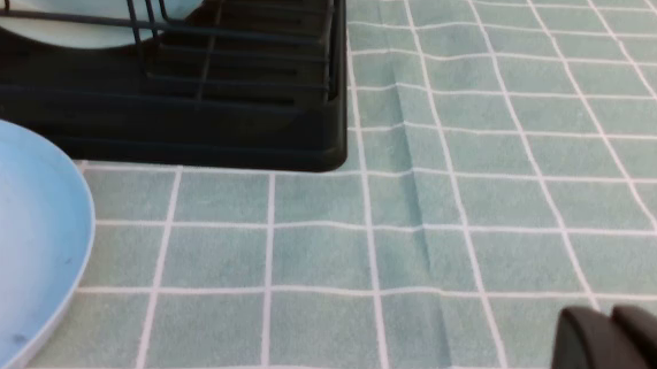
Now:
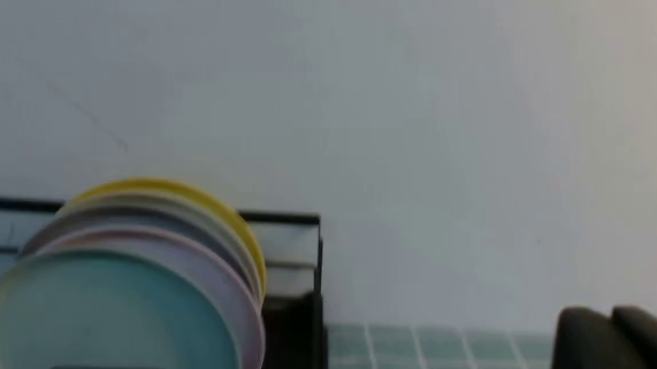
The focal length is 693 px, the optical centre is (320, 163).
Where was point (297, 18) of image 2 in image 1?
out of view
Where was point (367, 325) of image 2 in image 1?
out of view
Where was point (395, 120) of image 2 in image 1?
out of view
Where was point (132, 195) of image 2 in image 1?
out of view
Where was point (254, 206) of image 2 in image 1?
out of view
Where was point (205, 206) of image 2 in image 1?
out of view
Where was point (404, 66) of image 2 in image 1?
out of view
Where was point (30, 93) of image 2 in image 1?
out of view
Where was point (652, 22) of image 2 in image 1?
out of view
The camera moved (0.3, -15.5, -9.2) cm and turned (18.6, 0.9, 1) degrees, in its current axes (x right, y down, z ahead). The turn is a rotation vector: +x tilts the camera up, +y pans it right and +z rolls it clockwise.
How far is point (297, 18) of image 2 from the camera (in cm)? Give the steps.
Same point in image 1: out of view, so can't triangulate
Estimated depth ≈ 60.0 cm
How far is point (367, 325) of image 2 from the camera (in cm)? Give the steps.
Same point in image 1: out of view, so can't triangulate
Estimated depth ≈ 71.9 cm
